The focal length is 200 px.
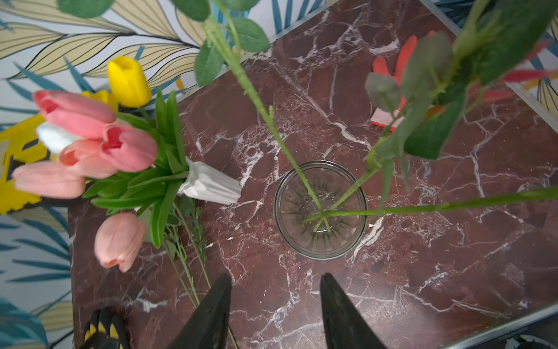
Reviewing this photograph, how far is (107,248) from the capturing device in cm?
16.1

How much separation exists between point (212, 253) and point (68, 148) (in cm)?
35.6

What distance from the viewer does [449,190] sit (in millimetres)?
368

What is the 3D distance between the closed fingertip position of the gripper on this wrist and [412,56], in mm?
128

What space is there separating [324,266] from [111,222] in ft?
1.159

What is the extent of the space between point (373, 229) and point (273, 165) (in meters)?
0.245

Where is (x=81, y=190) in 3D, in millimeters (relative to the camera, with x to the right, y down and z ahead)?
(-186, 17, 188)

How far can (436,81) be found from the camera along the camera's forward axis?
0.099 m

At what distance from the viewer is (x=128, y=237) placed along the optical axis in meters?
0.170

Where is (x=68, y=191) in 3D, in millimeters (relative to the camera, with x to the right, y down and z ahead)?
(-192, 17, 182)

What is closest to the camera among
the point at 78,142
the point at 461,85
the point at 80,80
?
the point at 461,85

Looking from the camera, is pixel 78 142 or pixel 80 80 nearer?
pixel 78 142

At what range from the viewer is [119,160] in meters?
0.163

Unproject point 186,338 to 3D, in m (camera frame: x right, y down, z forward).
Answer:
(-0.027, 0.048, 0.060)

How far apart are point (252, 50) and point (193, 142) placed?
444 millimetres

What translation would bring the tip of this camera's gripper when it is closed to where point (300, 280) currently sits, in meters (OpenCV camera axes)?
(0.053, 0.153, 0.300)

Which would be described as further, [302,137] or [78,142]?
[302,137]

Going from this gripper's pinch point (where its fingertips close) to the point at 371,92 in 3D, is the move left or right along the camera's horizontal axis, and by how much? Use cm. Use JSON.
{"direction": "right", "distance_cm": 6.3}

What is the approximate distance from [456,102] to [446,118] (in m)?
0.010

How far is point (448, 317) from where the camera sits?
326 millimetres

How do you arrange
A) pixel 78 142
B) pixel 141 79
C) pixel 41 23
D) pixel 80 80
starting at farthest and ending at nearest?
pixel 80 80 → pixel 41 23 → pixel 141 79 → pixel 78 142

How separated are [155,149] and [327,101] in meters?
0.399

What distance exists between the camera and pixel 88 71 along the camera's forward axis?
46.3 cm

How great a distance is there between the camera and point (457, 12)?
0.460 m

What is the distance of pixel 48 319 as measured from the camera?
0.515 m

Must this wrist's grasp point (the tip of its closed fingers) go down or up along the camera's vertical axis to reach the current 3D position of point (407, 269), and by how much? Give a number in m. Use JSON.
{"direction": "down", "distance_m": 0.114}
